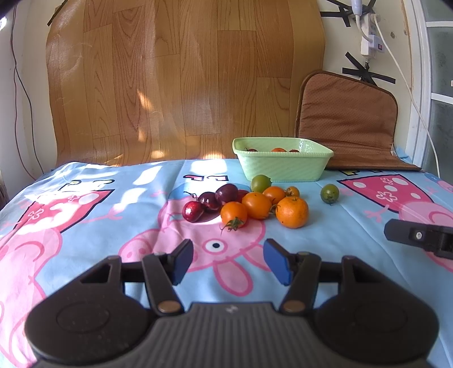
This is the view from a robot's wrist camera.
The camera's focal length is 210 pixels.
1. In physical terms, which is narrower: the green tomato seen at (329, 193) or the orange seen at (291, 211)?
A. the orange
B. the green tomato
B
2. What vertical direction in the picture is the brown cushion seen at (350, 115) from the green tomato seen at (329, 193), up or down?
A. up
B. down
A
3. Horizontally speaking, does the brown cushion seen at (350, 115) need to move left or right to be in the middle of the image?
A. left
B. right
A
